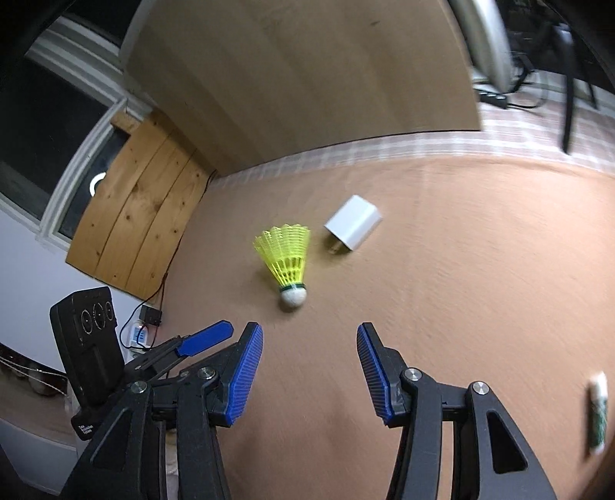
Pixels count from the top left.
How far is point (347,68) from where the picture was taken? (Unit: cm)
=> About 20.7 centimetres from the camera.
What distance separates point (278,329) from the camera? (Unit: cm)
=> It's 25.4 centimetres away.
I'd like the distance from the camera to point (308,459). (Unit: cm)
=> I'd estimate 17.1 centimetres.
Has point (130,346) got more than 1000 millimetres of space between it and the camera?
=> Nope
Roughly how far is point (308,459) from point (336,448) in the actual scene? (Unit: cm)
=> I'd say 3.5 centimetres.
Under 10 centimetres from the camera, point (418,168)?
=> Nope
